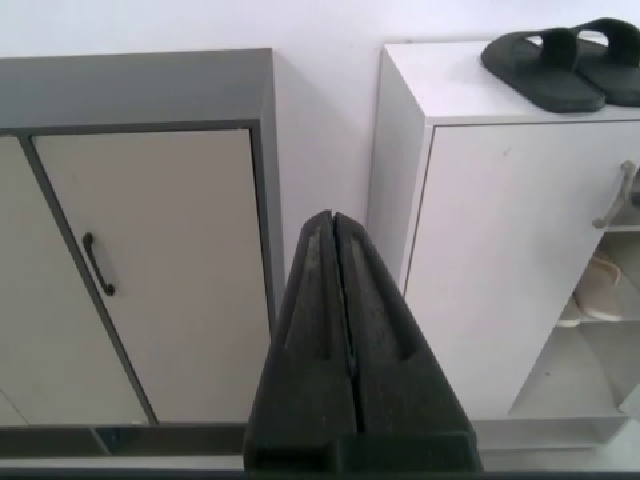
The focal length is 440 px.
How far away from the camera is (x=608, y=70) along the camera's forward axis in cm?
46.9

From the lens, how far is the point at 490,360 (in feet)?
2.186

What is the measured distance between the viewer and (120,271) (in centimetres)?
50.3

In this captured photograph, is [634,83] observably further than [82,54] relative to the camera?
No

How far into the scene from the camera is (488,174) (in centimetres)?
44.9

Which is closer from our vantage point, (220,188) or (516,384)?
(220,188)

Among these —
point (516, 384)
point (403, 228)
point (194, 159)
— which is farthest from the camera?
point (516, 384)

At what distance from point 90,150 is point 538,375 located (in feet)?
2.707

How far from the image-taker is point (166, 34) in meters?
0.563

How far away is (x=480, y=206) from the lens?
474 mm

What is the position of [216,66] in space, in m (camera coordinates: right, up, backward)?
(-0.124, 0.209, -0.525)

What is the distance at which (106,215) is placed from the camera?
1.487 feet

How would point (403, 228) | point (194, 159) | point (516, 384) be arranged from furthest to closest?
point (516, 384), point (403, 228), point (194, 159)

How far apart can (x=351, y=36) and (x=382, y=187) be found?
0.671 feet

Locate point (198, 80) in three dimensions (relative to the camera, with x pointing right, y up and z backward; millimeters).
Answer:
(-134, 175, -479)

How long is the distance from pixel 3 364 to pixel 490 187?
695 millimetres

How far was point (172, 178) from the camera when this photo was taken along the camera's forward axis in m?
0.428

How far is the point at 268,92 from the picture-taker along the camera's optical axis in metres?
0.513

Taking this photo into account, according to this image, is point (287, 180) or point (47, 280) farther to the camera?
point (287, 180)

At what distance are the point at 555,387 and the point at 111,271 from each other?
0.776 meters

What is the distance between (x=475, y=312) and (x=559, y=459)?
1.625ft

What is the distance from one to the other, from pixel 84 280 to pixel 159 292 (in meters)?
0.088

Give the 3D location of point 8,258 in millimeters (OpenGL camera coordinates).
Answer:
(-357, -21, -484)
